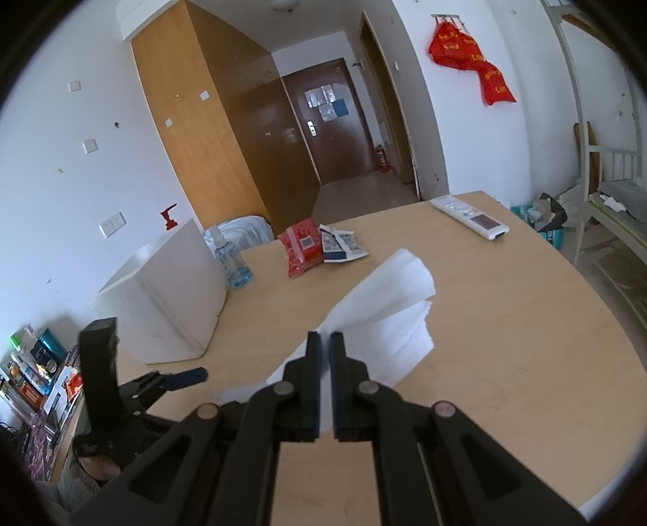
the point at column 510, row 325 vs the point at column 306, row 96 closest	The point at column 510, row 325
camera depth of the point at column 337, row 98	3.10 meters
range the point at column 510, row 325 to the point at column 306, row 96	4.07 meters
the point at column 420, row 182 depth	2.08 meters
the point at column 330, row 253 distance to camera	0.39 meters
